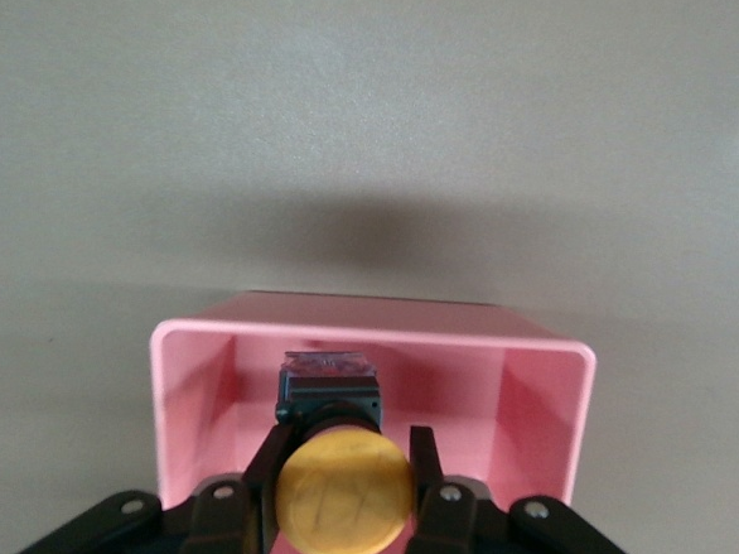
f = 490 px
Q: What distance is the surface at column 271, row 11 from the camera at?
A: about 7.9 inches
Q: Work out how far the surface at column 564, row 205 is from the surface at column 33, row 511.
A: about 11.6 inches
Q: i need the depth for the surface at column 443, row 278
A: about 8.8 inches
Q: The surface at column 322, row 481 closer than the surface at column 679, row 309? Answer yes or no.
A: yes
Q: What is the distance between the surface at column 679, row 309 and the surface at column 322, row 481, measured point to point?
A: about 7.6 inches
Q: Length of the straight line joining the surface at column 443, row 278 and the surface at column 271, row 11?
A: about 5.3 inches
Q: Where along the depth axis is the surface at column 33, row 511, counting from the camera?
A: about 9.6 inches
Q: Estimate how far from the lens the surface at column 720, row 367 is.
A: about 9.2 inches
